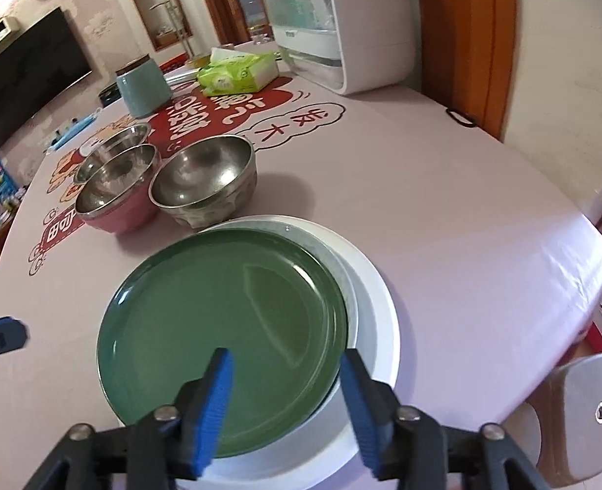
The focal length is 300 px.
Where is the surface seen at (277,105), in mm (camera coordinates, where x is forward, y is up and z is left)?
(458, 230, 36)

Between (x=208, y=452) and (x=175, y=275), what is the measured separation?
171mm

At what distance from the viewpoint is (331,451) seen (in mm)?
142

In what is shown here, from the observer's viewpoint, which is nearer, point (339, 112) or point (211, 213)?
point (211, 213)

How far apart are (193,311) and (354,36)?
1.315ft

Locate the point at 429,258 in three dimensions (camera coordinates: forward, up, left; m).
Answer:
(0.234, -0.009, -0.106)

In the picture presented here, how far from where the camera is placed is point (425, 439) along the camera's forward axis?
0.060 metres

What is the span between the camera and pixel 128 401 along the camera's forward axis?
0.493 ft

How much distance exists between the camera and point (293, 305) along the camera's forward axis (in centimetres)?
19.4

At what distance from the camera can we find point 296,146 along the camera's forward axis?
36.7 centimetres

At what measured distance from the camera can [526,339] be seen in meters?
0.174

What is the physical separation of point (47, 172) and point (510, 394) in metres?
1.014

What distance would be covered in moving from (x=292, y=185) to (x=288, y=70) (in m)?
0.408

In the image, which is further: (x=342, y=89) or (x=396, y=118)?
(x=342, y=89)

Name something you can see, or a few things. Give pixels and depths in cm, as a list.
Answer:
- steel bowl [204, 187]: 29.6 cm
- pink bowl [123, 219]: 28.1 cm
- white plate [376, 313]: 19.2 cm
- green plate [226, 328]: 19.3 cm

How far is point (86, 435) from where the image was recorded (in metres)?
0.054

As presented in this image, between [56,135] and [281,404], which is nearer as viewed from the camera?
[281,404]

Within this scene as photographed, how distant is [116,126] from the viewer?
61.9 centimetres
